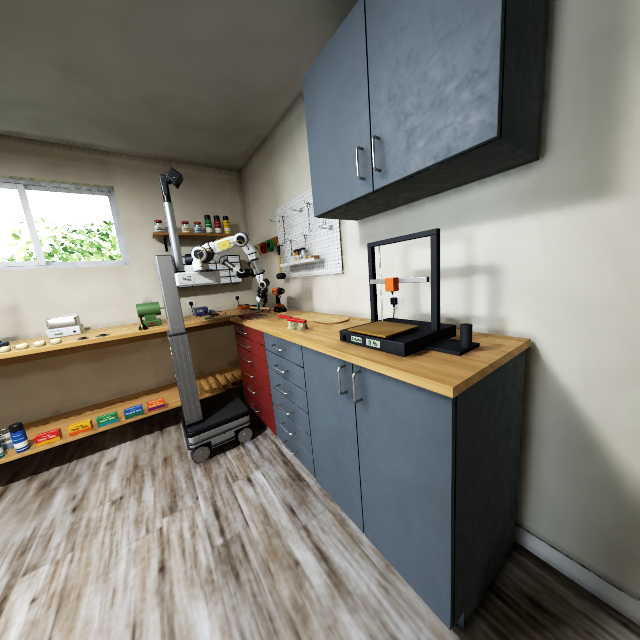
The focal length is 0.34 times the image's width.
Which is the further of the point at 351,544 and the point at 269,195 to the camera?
the point at 269,195

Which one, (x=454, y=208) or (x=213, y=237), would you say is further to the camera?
(x=213, y=237)

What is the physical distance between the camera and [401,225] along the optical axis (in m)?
1.26

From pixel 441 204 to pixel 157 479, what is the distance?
2255 millimetres

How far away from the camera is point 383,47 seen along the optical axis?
0.83 meters

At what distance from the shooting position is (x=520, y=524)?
40.91 inches

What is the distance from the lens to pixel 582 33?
2.257 feet

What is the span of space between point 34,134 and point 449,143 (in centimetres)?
294.6

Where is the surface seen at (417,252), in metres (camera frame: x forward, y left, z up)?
(1.209, -0.479, 0.331)

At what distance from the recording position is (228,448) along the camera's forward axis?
1.82m

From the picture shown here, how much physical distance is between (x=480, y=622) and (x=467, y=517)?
441mm

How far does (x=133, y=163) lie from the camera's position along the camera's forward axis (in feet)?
7.51

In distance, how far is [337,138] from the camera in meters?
1.08

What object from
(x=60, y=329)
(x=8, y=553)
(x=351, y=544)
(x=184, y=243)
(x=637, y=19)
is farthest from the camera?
(x=184, y=243)

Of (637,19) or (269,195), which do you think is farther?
(269,195)

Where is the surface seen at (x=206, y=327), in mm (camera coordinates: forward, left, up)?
(2176, 1003, -66)

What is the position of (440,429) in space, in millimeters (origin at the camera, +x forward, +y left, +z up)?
(665, -325, -296)

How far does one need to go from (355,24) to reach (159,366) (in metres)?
2.91

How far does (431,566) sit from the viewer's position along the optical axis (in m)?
0.78

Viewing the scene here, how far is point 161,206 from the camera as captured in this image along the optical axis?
2.44m

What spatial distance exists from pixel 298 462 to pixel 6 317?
2537 millimetres

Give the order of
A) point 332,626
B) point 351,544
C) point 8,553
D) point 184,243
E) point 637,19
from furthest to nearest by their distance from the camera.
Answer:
point 184,243, point 8,553, point 351,544, point 332,626, point 637,19

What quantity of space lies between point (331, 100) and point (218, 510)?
2.08m
